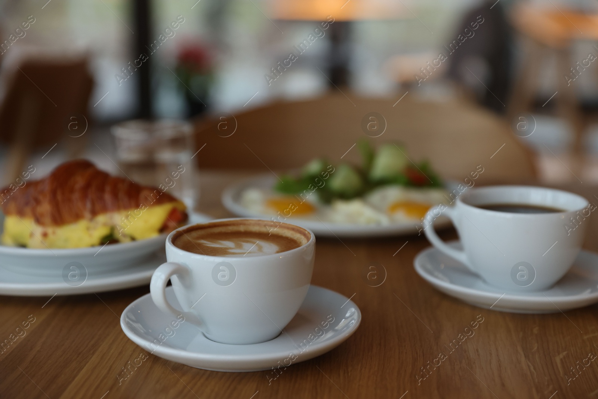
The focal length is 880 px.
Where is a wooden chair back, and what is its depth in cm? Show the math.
Location: (373, 122)
Edges: (196, 132), (521, 144)
Apparent span = √((521 − 196)² + (144 − 132)²) = 325 px
Actual span ≈ 46.2 cm
Distance from the camera = focal length × actual span ÷ apparent span = 880 × 46.2 ÷ 325 = 125.1 cm
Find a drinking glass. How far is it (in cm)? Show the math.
Location: (159, 155)
Edges: (118, 123), (199, 191)
Apparent span = √((199 − 118)² + (191 − 123)²) = 106 px
Actual span ≈ 10.9 cm
Distance from the camera = focal length × actual span ÷ apparent span = 880 × 10.9 ÷ 106 = 90.5 cm
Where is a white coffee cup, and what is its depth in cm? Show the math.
Location: (236, 289)
Edges: (151, 291), (308, 287)
Apparent span = √((308 − 151)² + (291 − 287)²) = 157 px
Actual span ≈ 10.5 cm
Distance from the camera = focal length × actual span ÷ apparent span = 880 × 10.5 ÷ 157 = 58.9 cm
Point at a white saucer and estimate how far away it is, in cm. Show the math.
Location: (244, 355)
Edges: (129, 337), (358, 325)
Apparent span = √((358 − 129)² + (337 − 325)²) = 229 px
Actual span ≈ 15.6 cm
Distance from the camera = focal length × actual span ÷ apparent span = 880 × 15.6 ÷ 229 = 59.9 cm
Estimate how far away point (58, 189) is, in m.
0.71
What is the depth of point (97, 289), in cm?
66.2
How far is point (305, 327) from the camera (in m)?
0.61
